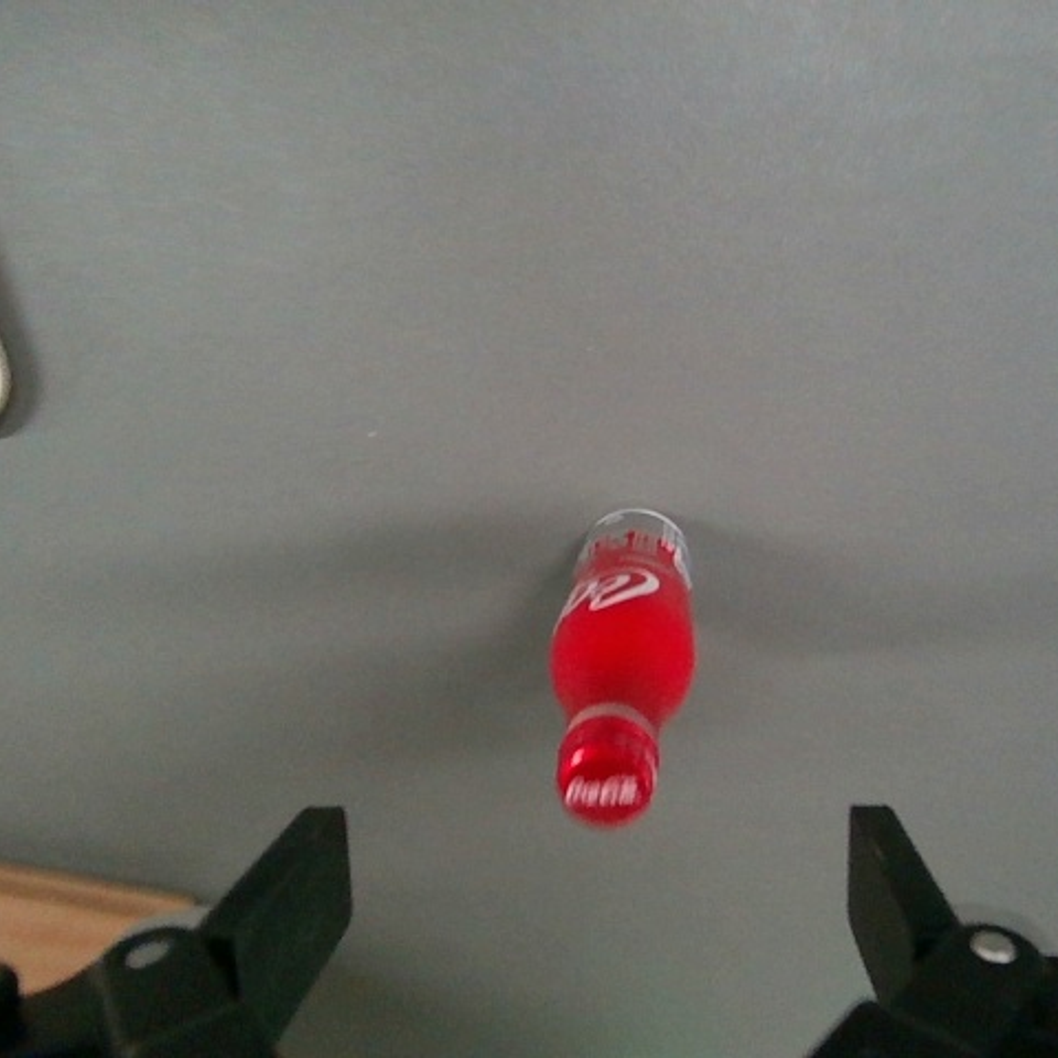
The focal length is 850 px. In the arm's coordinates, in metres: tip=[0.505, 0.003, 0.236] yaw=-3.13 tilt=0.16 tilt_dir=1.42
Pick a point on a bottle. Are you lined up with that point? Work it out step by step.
Bottle: pixel (627, 673)
Spot straight below the gripper: (625, 567)
Gap right in the image ≈ 0.002 m
Gap up in the image ≈ -0.018 m
Image right, in the arm's axes = (cos(yaw), sin(yaw)) = (cos(-3.13), sin(-3.13)) = (-1.000, -0.012)
Image up, in the arm's axes = (-sin(yaw), cos(yaw)) = (0.012, -1.000)
Move = gap right * image right + gap up * image up = 0.002 * (-1.000, -0.012) + (-0.018) * (0.012, -1.000) = (-0.002, 0.018) m
Target = tip + move = (0.505, 0.003) + (-0.002, 0.018) = (0.503, 0.021) m
Distance to move = sqrt((-0.002)^2 + 0.018^2) = 0.018 m
Lined up (within 0.02 m)? 0.018 < 0.02, so yes
